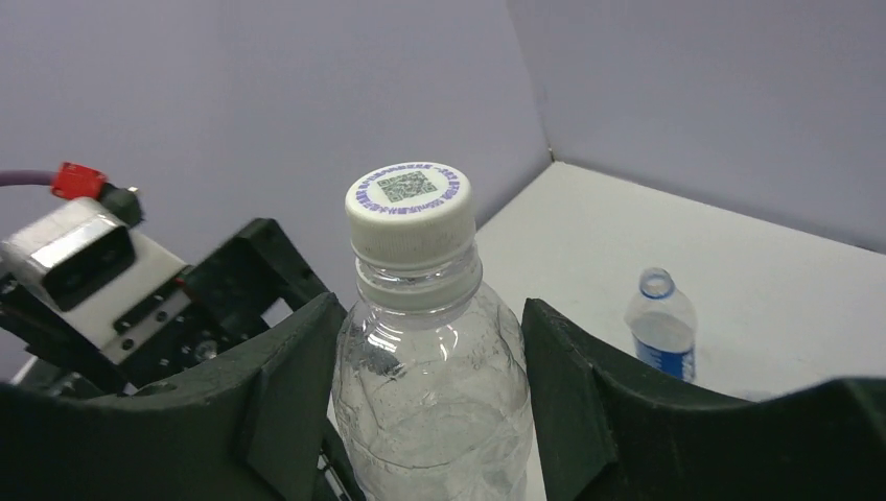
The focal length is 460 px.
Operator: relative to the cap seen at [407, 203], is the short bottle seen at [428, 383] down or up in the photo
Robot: Down
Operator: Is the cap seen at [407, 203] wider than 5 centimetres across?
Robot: No
